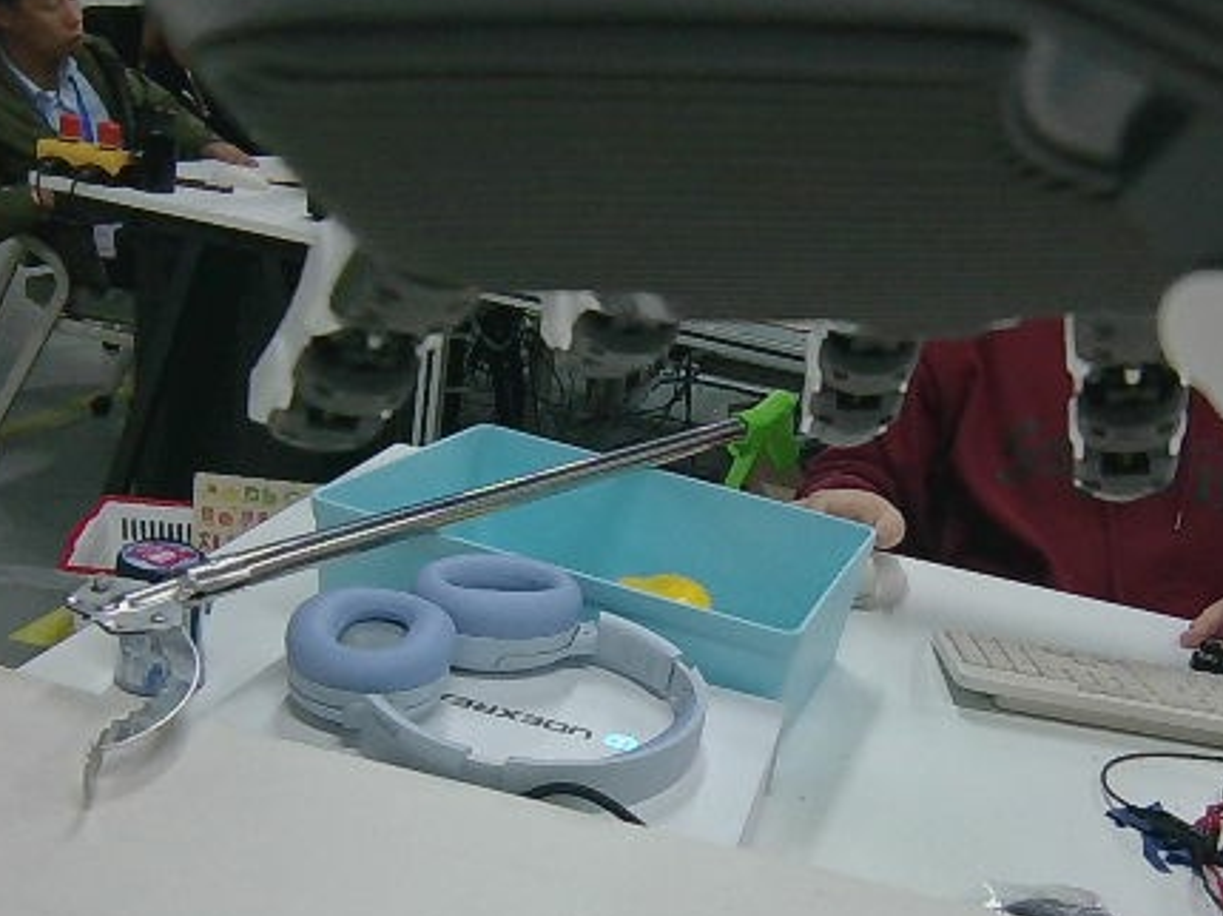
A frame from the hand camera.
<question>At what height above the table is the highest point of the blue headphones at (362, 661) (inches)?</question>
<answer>1.0</answer>
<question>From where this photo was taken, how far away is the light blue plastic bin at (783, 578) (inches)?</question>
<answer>37.5</answer>
